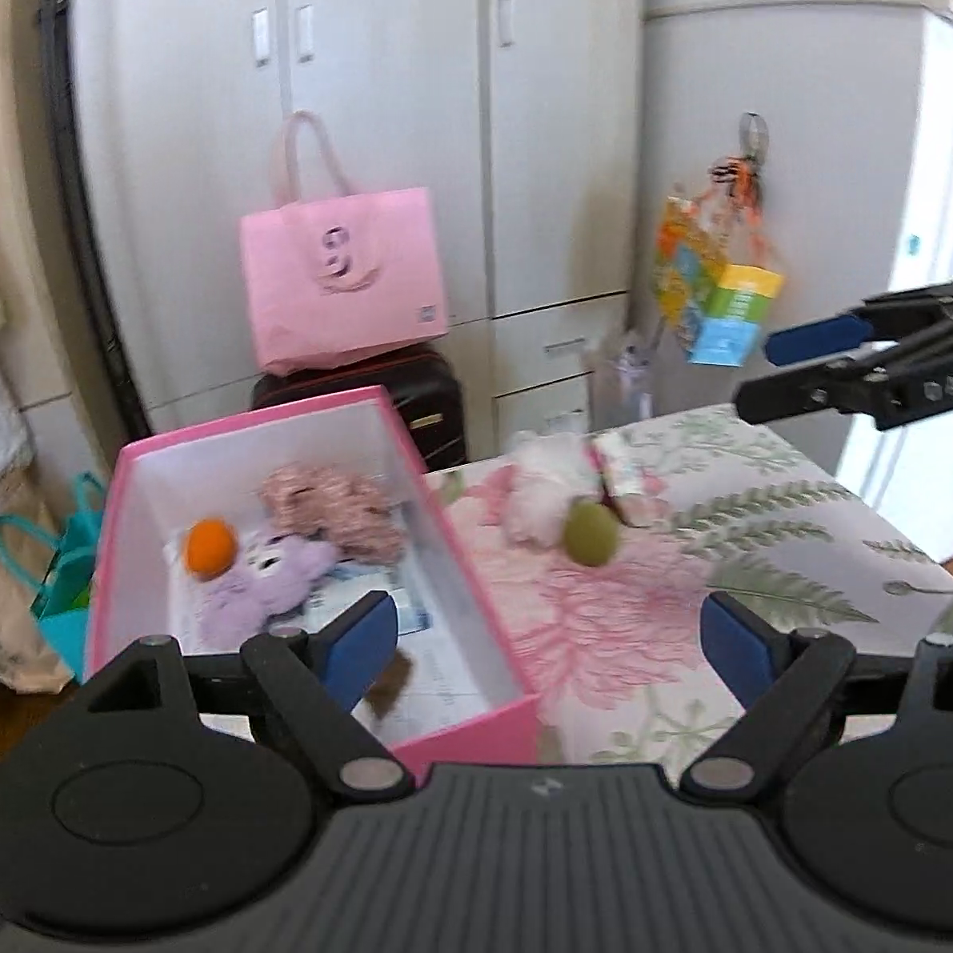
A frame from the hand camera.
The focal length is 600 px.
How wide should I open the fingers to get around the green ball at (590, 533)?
4.4 centimeters

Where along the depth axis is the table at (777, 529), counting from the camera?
47.8 centimeters

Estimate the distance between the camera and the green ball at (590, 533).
43.1 centimeters

